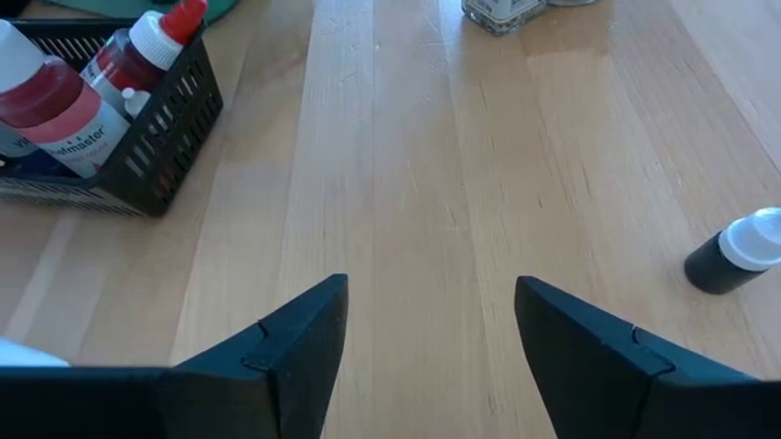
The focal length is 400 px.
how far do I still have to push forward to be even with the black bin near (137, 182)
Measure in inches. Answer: 3.6 in
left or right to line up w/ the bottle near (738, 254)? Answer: right
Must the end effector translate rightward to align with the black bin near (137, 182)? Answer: no
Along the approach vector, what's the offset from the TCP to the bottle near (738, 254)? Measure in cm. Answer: 2.8 cm
